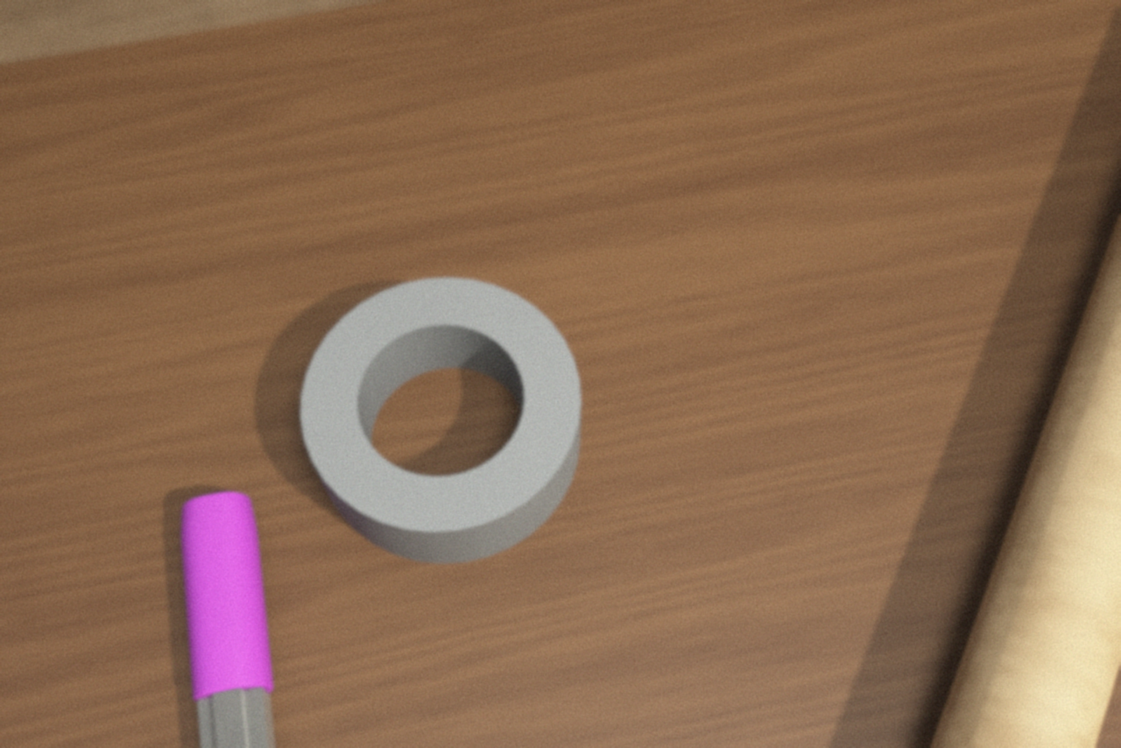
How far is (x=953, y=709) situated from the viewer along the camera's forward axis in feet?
0.71

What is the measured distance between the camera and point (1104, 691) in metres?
0.21

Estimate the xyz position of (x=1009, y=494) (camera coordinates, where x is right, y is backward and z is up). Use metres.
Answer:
(0.090, -0.253, -0.024)

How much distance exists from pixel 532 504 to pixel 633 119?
4.09 inches

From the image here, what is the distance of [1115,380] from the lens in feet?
0.78

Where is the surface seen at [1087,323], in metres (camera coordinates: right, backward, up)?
(0.105, -0.252, 0.010)

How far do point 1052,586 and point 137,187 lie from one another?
20.9cm

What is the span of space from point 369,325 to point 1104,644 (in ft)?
0.48

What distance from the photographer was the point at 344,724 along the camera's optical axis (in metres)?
0.23

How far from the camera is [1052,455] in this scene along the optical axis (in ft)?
0.77

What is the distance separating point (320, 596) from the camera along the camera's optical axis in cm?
24.5

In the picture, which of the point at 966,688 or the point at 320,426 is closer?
the point at 966,688

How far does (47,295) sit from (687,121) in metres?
0.15

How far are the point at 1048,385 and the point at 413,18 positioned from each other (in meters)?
0.17

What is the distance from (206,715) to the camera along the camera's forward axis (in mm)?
225

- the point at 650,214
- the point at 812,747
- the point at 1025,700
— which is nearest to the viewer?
the point at 1025,700

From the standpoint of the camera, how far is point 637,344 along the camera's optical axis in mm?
268

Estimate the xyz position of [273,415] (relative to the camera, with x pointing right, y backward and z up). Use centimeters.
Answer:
(-5.9, -26.2, -0.9)

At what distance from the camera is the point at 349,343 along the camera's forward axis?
0.25m

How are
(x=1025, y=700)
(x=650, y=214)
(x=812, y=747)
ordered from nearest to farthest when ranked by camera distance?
1. (x=1025, y=700)
2. (x=812, y=747)
3. (x=650, y=214)

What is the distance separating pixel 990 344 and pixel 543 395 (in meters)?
0.10
